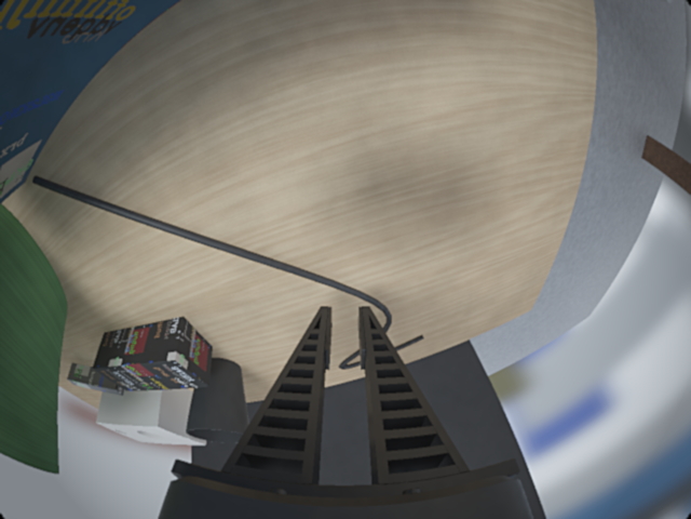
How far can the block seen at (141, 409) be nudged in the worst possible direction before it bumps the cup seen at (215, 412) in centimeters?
5
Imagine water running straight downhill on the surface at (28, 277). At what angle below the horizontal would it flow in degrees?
75
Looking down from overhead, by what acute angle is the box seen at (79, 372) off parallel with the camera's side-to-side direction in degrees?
10
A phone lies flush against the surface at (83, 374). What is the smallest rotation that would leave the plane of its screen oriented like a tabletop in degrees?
90
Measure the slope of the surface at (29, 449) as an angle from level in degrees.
82
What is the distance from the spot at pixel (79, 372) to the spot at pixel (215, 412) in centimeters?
23
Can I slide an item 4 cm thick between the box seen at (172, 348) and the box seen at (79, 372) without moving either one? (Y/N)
Y
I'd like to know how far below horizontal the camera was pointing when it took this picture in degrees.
47
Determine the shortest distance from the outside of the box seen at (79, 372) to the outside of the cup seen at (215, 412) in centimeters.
12
